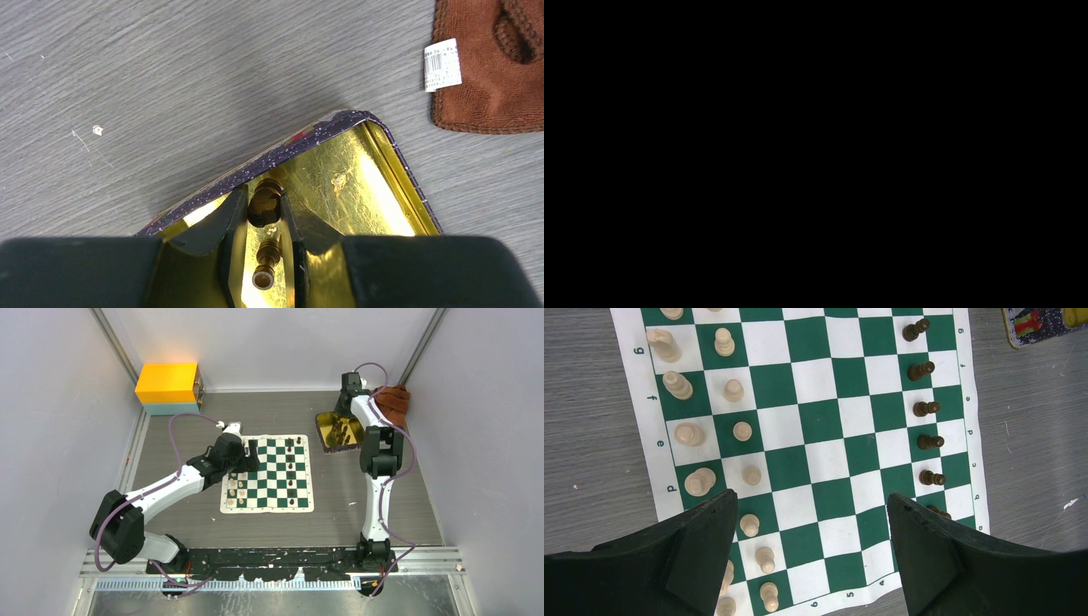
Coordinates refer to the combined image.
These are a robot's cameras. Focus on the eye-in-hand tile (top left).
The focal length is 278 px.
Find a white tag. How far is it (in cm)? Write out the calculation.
Location: (443, 64)
Endpoints: (437, 43), (444, 87)
Size in pixels = sqrt((444 - 437)^2 + (87 - 43)^2) = 45 px
Physical size: about 2.4 cm
Distance from the camera = focal length * physical size / size in pixels = 278 * 2.4 / 45 = 14.8 cm
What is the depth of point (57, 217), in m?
0.218
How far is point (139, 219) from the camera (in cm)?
20.9
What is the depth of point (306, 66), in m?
0.168
